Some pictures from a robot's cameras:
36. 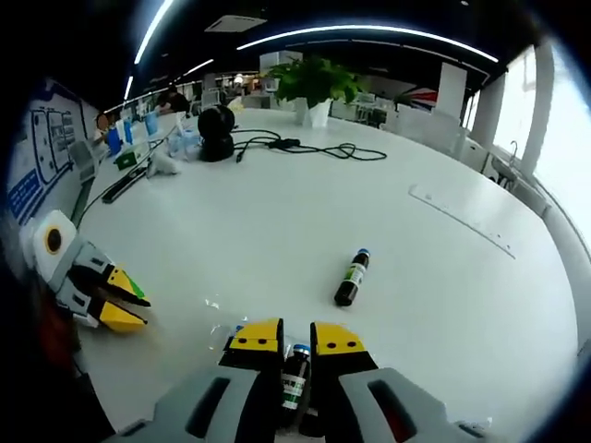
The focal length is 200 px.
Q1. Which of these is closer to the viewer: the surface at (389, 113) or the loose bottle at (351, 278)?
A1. the loose bottle at (351, 278)

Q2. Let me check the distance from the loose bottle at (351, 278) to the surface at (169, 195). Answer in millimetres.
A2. 352 millimeters

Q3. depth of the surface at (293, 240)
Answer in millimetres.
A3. 241 millimeters

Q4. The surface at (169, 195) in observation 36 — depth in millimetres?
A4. 312 millimeters

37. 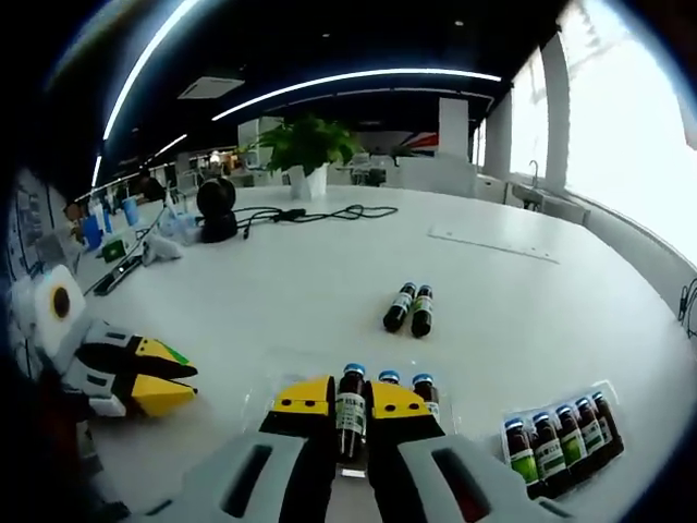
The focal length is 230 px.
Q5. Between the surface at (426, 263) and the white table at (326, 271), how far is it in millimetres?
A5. 151 millimeters

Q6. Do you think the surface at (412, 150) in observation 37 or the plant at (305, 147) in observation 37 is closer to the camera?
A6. the plant at (305, 147) in observation 37

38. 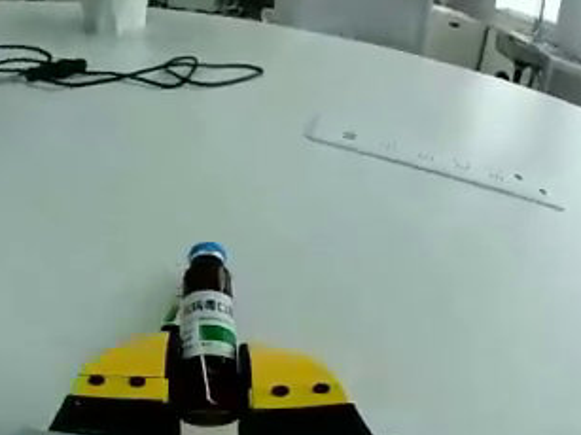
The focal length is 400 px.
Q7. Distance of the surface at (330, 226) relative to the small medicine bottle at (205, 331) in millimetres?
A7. 191 millimeters

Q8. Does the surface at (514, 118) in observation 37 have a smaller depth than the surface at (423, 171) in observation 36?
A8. nope

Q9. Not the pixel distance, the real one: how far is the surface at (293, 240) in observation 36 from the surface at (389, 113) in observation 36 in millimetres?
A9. 3024 millimeters

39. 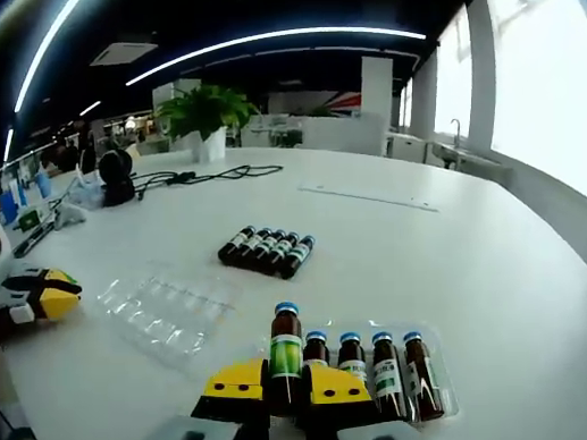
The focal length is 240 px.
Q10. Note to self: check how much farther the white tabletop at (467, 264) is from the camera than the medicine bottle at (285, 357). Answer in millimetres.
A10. 160 millimeters

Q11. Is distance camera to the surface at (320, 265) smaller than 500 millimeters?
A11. yep

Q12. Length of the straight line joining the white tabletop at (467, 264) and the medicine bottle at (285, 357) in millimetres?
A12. 286 millimeters

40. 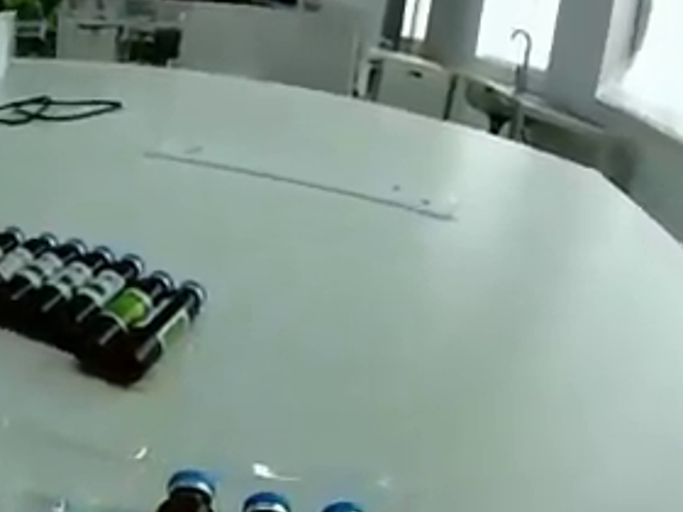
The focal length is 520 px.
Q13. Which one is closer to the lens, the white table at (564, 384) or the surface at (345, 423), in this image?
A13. the surface at (345, 423)

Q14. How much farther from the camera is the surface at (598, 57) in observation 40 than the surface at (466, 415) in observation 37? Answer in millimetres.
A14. 1920 millimeters

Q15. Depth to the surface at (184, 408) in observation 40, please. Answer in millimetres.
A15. 196 millimeters

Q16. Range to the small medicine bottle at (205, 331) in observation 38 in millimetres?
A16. 109 millimeters

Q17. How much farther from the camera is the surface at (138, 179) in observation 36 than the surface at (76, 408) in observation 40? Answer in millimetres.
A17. 194 millimeters

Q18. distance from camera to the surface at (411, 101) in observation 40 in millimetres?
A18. 3016 millimeters

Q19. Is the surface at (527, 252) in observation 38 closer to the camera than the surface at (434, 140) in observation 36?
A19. yep

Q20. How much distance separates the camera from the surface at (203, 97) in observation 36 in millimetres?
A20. 3612 millimeters

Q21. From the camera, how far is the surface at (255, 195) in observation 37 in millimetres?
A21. 988 millimeters

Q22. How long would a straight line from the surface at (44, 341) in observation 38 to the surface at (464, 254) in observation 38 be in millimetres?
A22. 279 millimeters

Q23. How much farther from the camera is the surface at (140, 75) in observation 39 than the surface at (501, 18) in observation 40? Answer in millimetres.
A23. 717 millimeters

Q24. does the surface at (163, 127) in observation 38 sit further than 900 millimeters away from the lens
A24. nope

